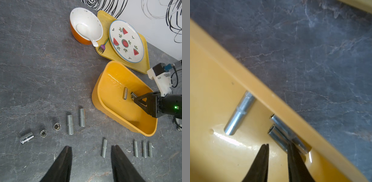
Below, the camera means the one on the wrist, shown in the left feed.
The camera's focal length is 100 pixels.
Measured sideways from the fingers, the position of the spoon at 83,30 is 3 cm left.
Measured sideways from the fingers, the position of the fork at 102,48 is 4 cm right.
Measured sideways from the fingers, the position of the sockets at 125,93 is 13 cm right.
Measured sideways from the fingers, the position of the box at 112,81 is 8 cm right.
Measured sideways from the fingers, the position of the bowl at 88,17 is 1 cm left.
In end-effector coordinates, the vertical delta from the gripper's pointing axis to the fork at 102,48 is 5 cm up.
